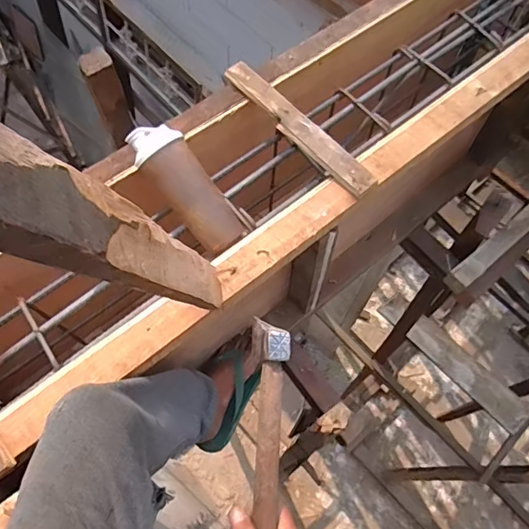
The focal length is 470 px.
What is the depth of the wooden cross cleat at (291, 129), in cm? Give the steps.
Opposite edges: (231, 65), (367, 191)
Actual size ≈ 30.2 cm
Size in the image = √((367 − 231)² + (191 − 65)²) = 185 px
Depth = focal length × actual size / size in the image = 470 × 30.2 / 185 = 76.7 cm
